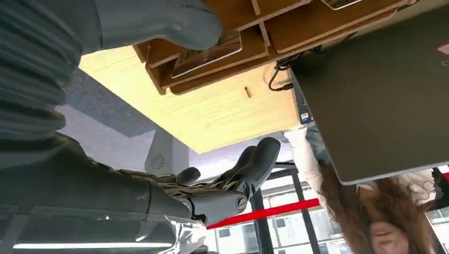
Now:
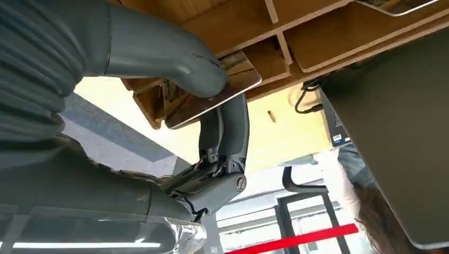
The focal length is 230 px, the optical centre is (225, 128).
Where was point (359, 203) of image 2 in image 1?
[321, 178]
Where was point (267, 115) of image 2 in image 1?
[244, 91]
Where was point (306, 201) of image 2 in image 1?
[278, 180]
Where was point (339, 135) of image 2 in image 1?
[306, 114]
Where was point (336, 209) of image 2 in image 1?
[304, 189]
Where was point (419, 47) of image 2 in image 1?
[371, 39]
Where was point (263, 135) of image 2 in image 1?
[240, 110]
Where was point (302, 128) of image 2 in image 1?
[274, 106]
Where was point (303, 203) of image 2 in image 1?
[275, 183]
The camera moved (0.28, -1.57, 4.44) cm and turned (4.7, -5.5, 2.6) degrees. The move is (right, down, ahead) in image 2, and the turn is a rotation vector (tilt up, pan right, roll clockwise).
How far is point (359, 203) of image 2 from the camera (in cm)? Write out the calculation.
In image 1: (321, 178)
Lens distortion: small
With the camera's turn undone = (321, 178) rotated by (-4.7, 5.5, -2.6) degrees = (353, 196)
Parallax in y = 196 - 203 = -7 px, too small to triangulate
Estimated depth ≈ 78.8 cm
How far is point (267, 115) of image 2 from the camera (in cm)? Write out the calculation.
In image 1: (244, 91)
Lens distortion: small
With the camera's turn undone = (244, 91) rotated by (-4.7, 5.5, -2.6) degrees = (265, 108)
Parallax in y = 108 - 115 = -7 px, too small to triangulate
Estimated depth ≈ 41.9 cm
